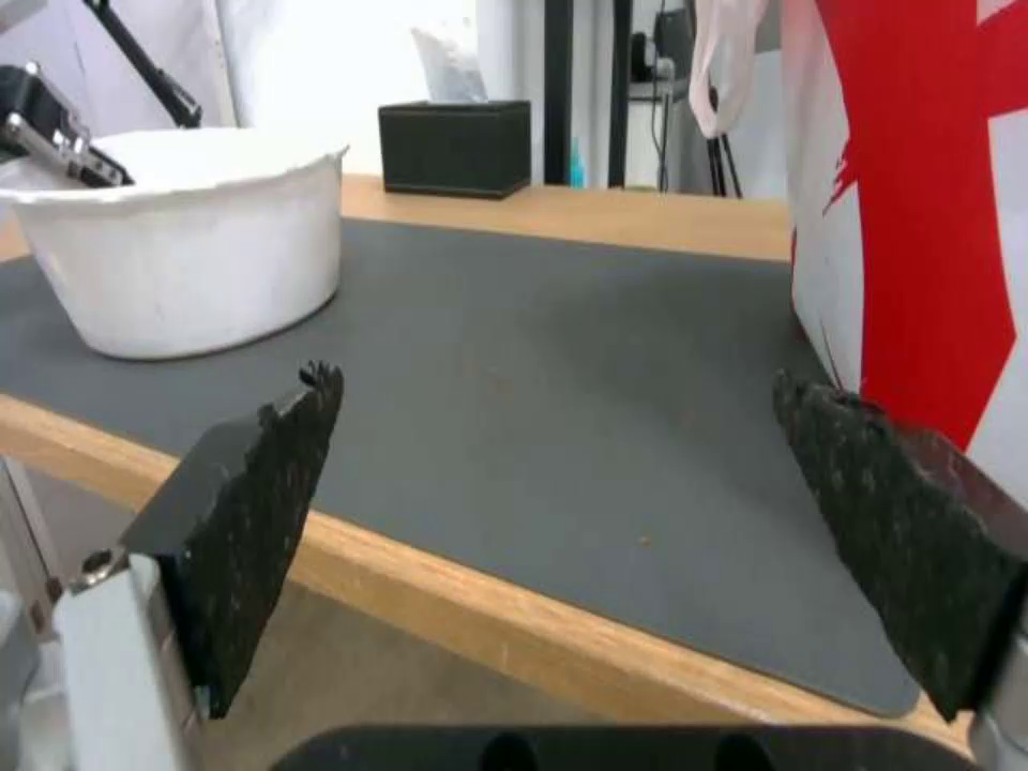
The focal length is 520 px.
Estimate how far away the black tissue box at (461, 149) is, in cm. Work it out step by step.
Physical size ~ 22.6 cm
Edges: (382, 151), (530, 149)
Size in pixels = sqrt((530 - 382)**2 + (151 - 149)**2) = 148 px
Depth = focal length * physical size / size in pixels = 520 * 22.6 / 148 = 79.4 cm
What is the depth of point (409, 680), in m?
1.12
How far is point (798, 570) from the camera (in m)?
0.22
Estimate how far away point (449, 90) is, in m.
0.76
